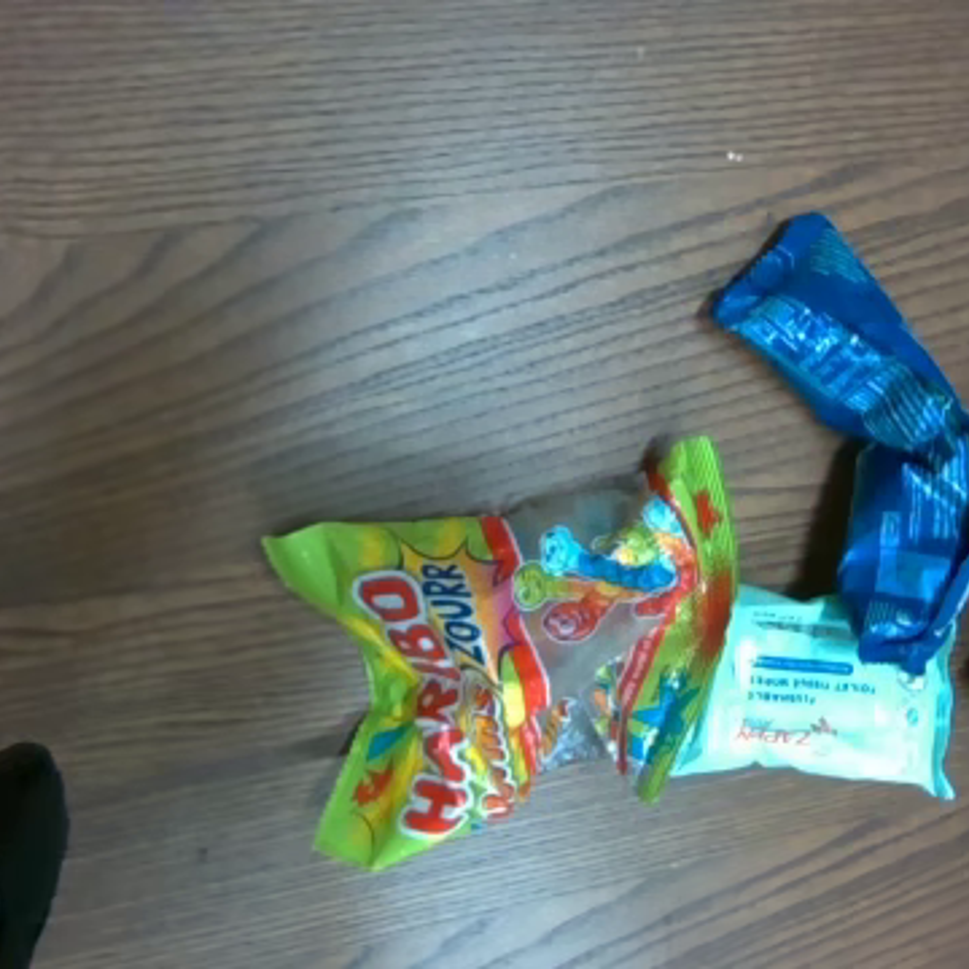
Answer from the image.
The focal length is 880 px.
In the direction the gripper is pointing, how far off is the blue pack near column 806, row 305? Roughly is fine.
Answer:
~25 cm
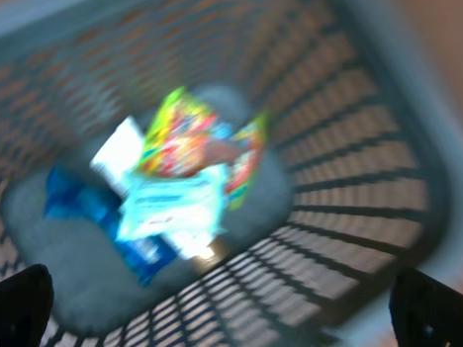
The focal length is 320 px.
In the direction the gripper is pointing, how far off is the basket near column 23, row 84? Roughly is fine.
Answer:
~19 cm
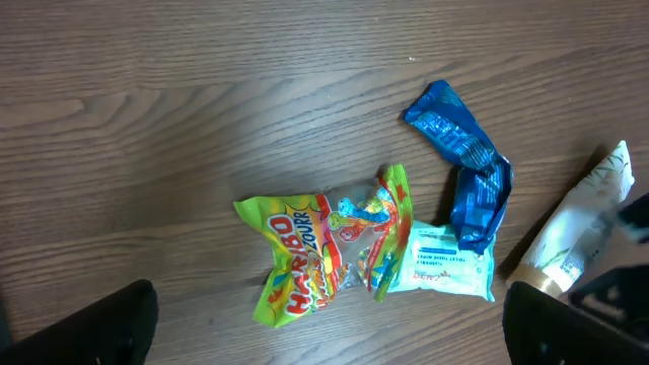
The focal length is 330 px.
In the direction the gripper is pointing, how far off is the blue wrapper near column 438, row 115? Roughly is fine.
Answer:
~25 cm
